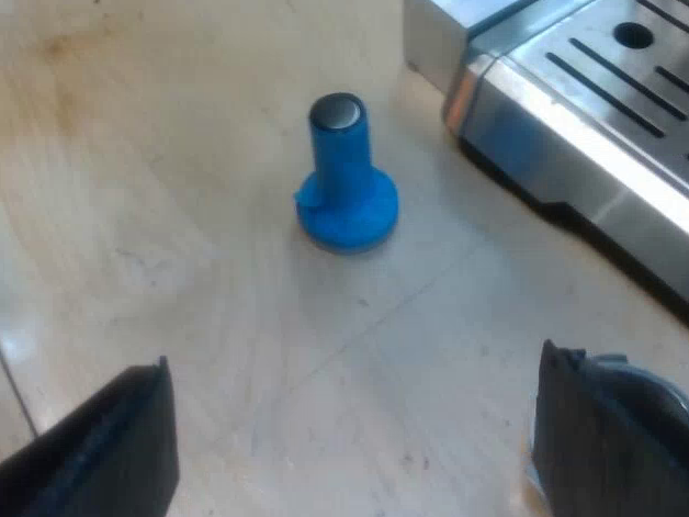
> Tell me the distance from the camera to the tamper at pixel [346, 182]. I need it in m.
about 0.303 m
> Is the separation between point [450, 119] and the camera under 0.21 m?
no
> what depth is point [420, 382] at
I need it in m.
about 0.290 m
